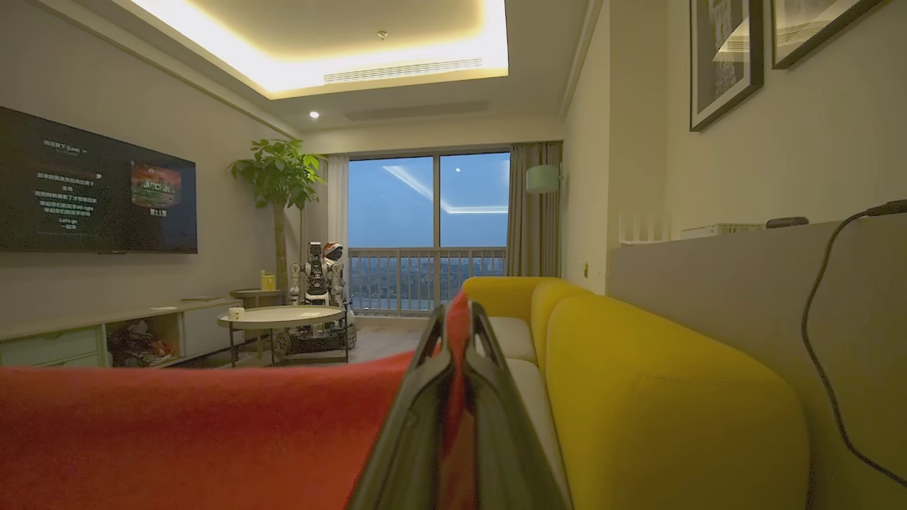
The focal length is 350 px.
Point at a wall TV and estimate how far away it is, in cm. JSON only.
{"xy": [93, 187], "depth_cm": 205.5}
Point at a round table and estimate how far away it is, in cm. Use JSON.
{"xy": [283, 316], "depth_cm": 227.1}
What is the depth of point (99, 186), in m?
2.090
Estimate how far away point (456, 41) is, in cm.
278.2
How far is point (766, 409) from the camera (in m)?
0.496
